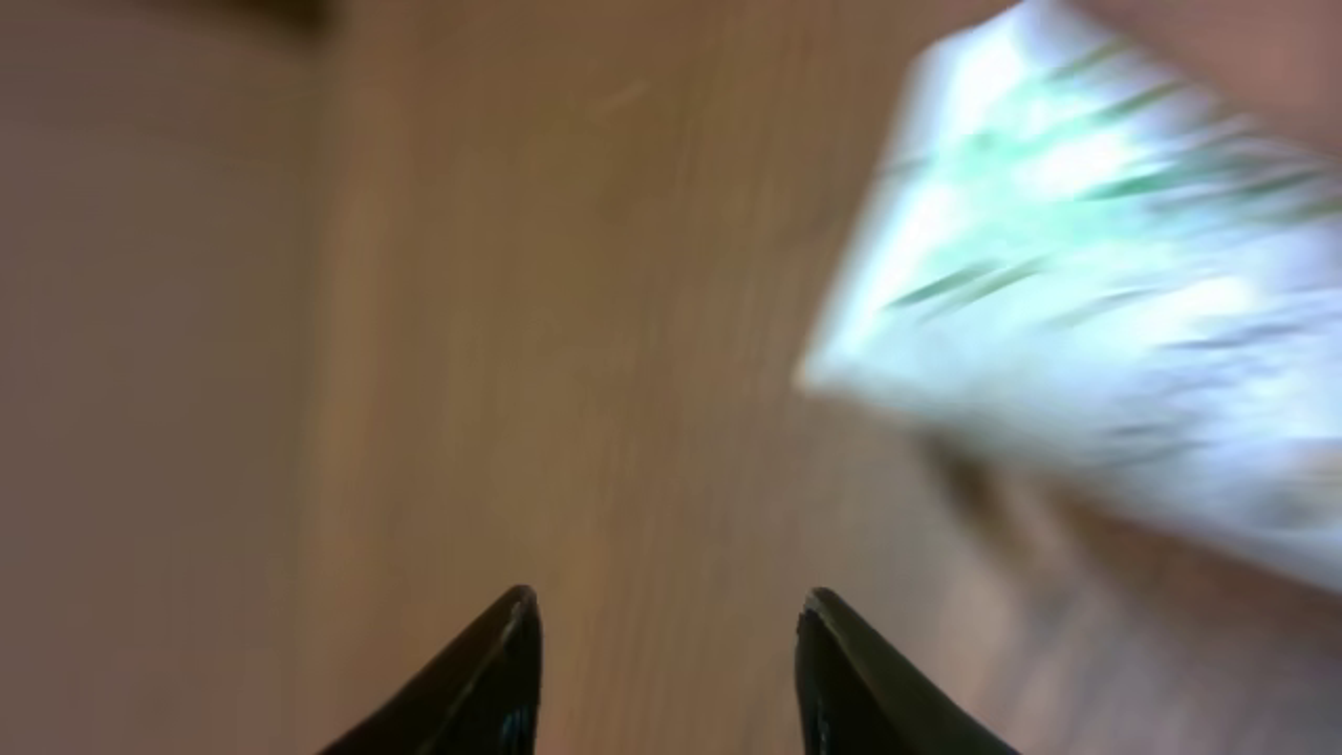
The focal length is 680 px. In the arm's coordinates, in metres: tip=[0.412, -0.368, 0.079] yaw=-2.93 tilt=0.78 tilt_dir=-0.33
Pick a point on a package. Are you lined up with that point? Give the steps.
Package: at (1083, 313)
Where the gripper would land if lowered straight down: (900, 509)
Error right in the image ≈ 0.036 m
Error up in the image ≈ 0.045 m
Image right, in the arm's axes = (cos(yaw), sin(yaw)) = (cos(-2.93), sin(-2.93)) = (-0.978, -0.210)
Image up, in the arm's axes = (-sin(yaw), cos(yaw)) = (0.210, -0.978)
Move = error right · image right + error up · image up = 0.036 · (-0.978, -0.210) + 0.045 · (0.210, -0.978) = (-0.026, -0.052) m
Target = tip + move = (0.412, -0.368) + (-0.026, -0.052) = (0.386, -0.420) m
Distance to move = √((-0.026)² + (-0.052)²) = 0.058 m
Lined up (within 0.02 m)? 0.058 ≥ 0.02, so no
